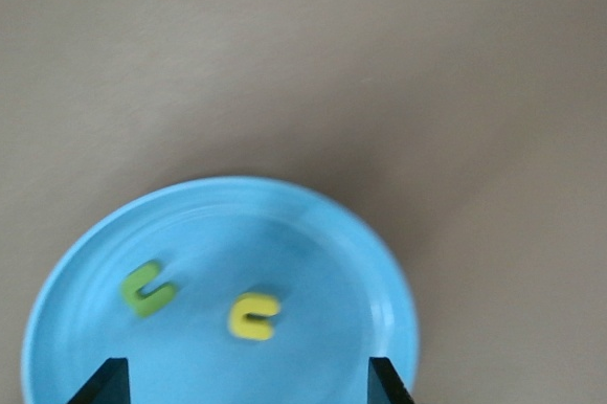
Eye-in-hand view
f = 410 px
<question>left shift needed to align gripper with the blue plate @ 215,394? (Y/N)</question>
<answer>Y</answer>
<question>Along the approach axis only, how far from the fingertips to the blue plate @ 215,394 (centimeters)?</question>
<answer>Around 5.7 centimeters to go.</answer>
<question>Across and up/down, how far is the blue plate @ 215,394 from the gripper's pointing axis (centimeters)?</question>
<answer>It's 2.3 centimeters to the left and 4.4 centimeters down in the gripper's frame.</answer>
